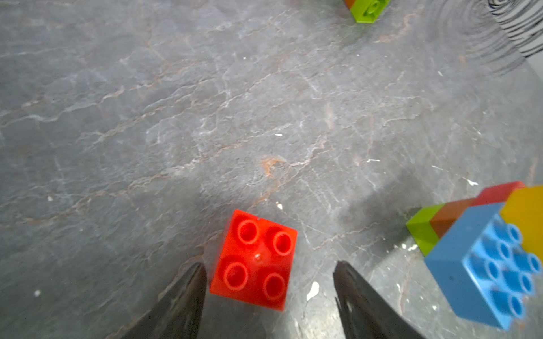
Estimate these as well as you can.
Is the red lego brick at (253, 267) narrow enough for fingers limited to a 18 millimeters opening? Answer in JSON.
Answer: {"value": false}
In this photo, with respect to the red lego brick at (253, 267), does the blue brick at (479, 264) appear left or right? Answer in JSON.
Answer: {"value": "right"}
